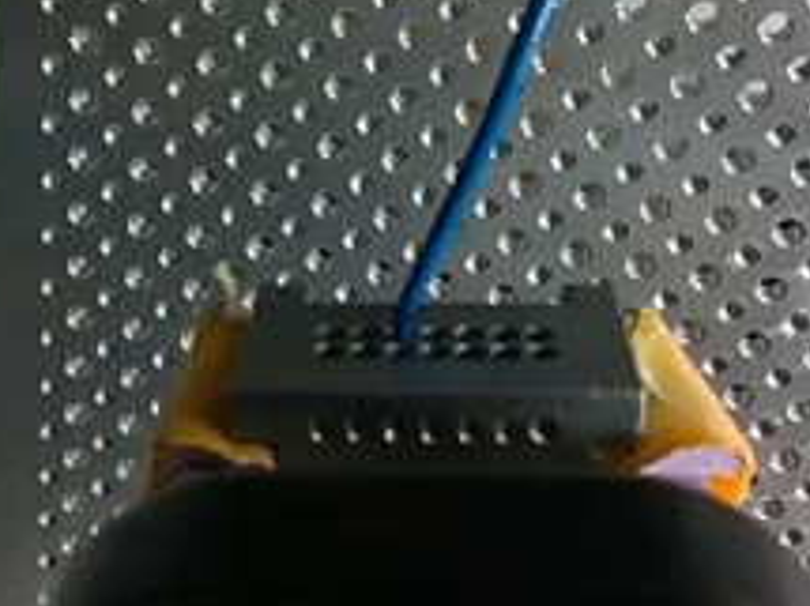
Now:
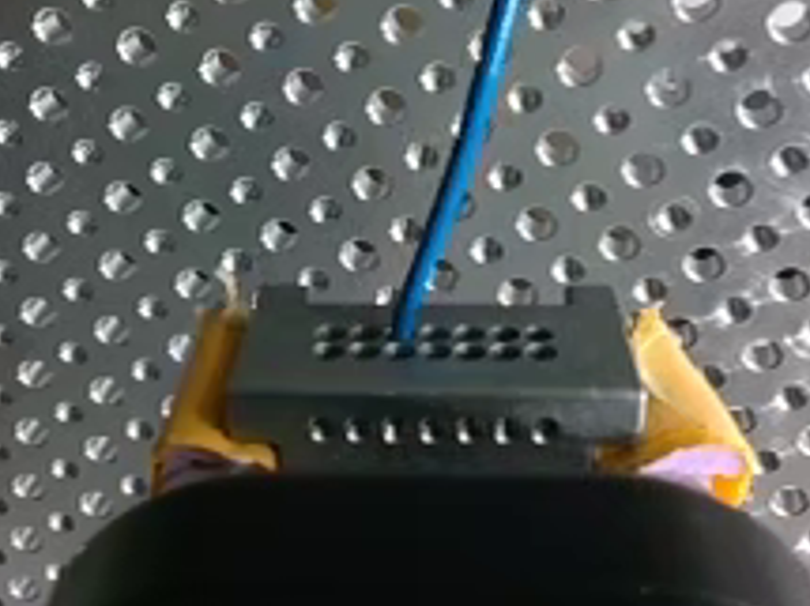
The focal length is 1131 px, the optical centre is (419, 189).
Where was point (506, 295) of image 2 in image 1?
hidden
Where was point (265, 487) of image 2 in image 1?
on the gripper
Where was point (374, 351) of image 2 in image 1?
on the gripper
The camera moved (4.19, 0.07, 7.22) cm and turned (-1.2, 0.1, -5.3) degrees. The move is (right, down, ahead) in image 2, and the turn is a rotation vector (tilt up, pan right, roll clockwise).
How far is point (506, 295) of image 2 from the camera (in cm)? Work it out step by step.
In image 1: hidden, so can't triangulate
Depth by eye ≈ 28.1 cm
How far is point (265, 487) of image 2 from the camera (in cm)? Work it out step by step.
In image 1: it moves with the camera, so can't triangulate
Depth by eye ≈ 8.3 cm
